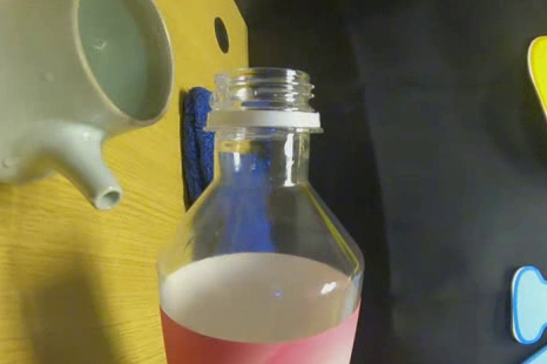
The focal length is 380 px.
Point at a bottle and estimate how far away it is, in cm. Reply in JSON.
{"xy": [258, 261], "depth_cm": 8.7}
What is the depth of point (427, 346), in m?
0.44
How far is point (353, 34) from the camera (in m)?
0.49
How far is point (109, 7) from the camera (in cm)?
10.4
